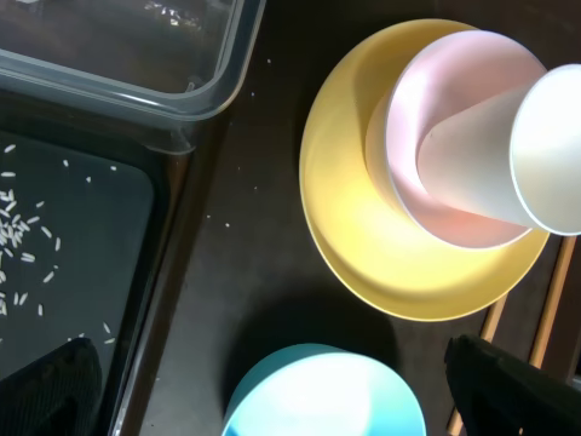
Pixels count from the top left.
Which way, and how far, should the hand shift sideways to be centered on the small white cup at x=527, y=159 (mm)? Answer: 130 millimetres to the right, roughly.
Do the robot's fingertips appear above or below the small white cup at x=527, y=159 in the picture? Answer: In the picture, the robot's fingertips are below the small white cup at x=527, y=159.
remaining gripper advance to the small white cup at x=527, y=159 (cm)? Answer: 11.9 centimetres along the approach axis.
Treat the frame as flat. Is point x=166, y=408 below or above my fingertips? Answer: In the frame, point x=166, y=408 is below the fingertips.
